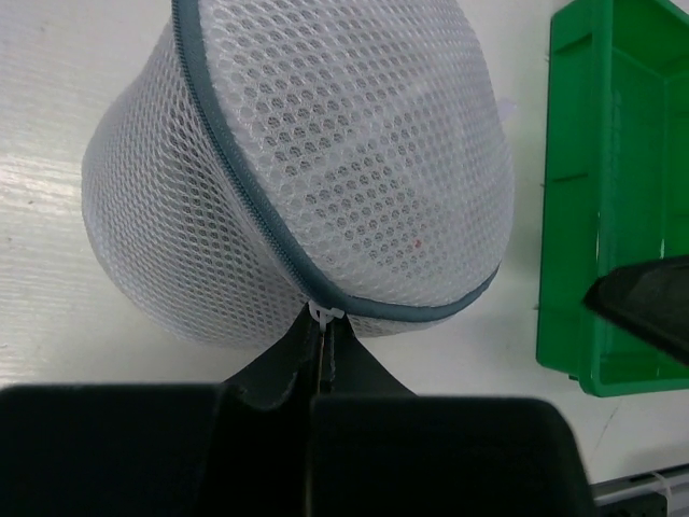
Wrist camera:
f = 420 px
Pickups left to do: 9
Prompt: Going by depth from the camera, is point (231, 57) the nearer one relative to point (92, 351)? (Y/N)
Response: Y

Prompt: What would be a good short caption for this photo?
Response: Gripper at a white mesh bag

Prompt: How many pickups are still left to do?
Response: 9 pickups

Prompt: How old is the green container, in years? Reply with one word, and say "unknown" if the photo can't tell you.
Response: Unknown

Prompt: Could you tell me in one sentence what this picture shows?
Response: A dark gripper is at a white mesh bag with grey-blue zipped trim on a pale surface, with a green plastic container off to the right.

